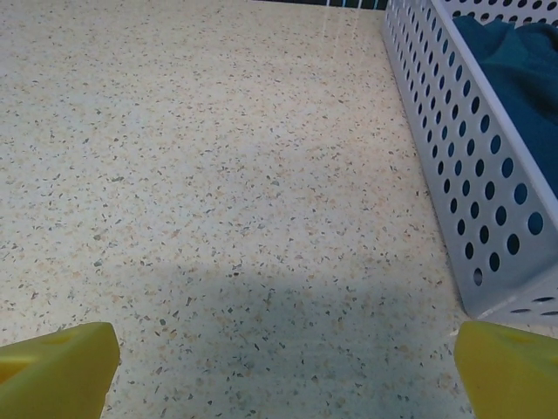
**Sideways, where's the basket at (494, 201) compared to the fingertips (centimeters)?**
9.4 cm to the right

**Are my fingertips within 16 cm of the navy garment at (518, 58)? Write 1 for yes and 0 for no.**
0

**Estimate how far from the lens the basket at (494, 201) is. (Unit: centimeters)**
15.0 cm

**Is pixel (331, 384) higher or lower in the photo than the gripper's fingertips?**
lower

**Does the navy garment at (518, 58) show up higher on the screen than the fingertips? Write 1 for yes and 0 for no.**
1

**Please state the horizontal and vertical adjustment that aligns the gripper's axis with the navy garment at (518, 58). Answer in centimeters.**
17.4 cm to the right and 6.4 cm up

